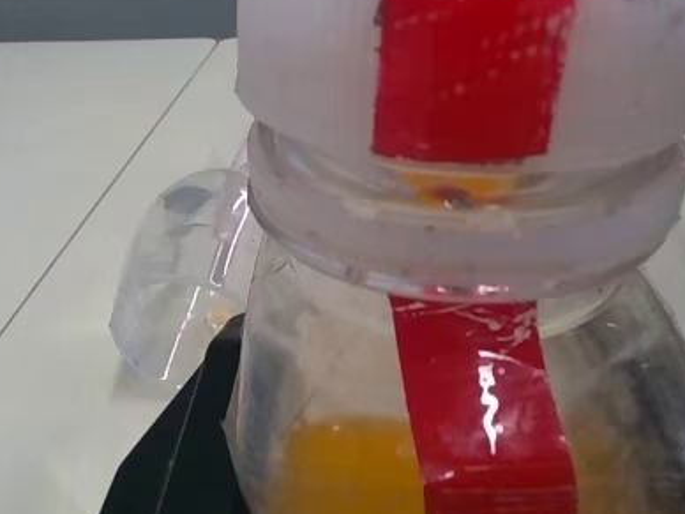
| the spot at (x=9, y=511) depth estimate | 25.1 centimeters |
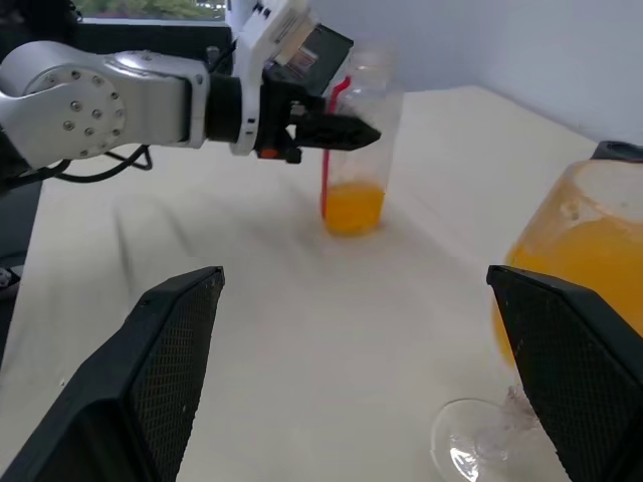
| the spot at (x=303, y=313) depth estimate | 31.8 centimeters |
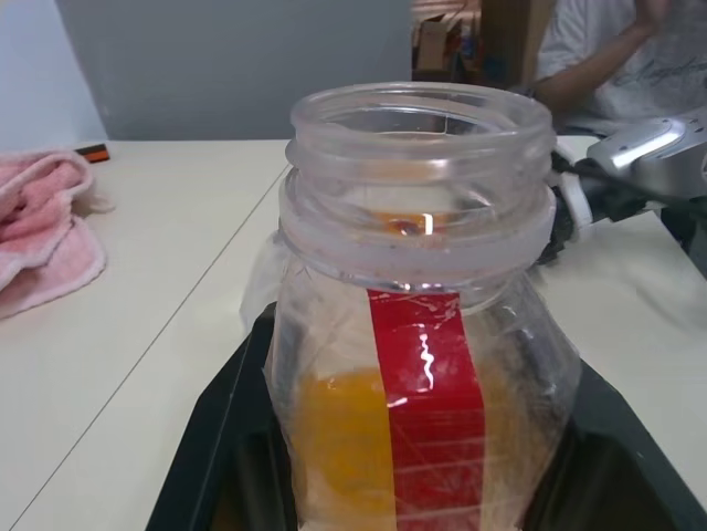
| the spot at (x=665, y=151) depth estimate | 27.6 centimeters |
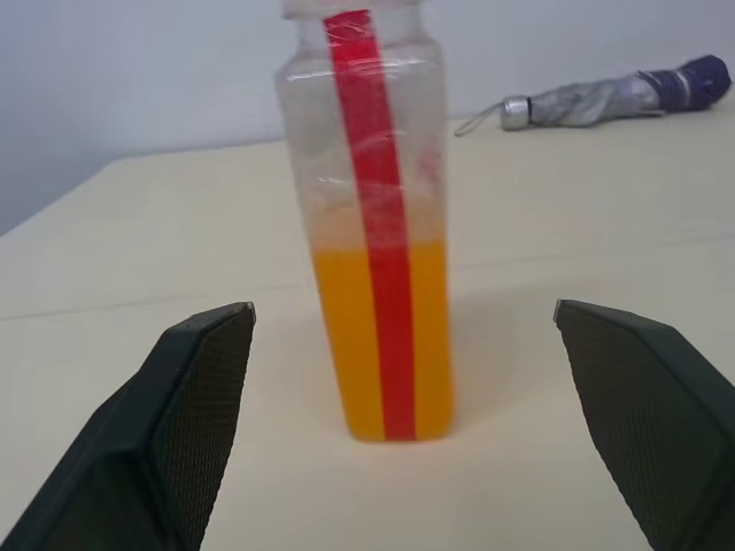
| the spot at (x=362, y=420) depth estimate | 16.6 centimeters |
